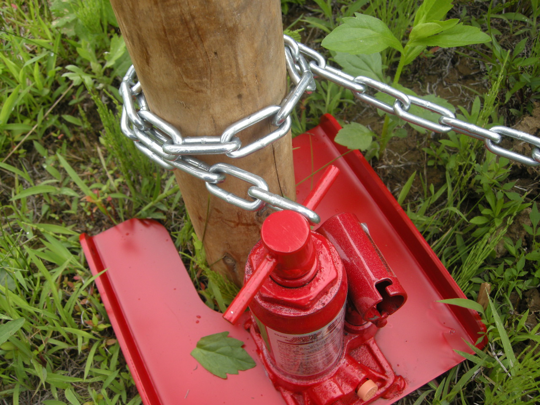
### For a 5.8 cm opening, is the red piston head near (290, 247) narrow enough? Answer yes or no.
Yes

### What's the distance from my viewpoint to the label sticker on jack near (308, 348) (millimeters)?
536 mm

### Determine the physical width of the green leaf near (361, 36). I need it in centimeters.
4 cm

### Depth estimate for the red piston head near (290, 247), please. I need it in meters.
0.44 m

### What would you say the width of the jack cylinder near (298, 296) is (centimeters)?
8 cm

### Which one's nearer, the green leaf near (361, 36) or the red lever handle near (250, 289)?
The red lever handle

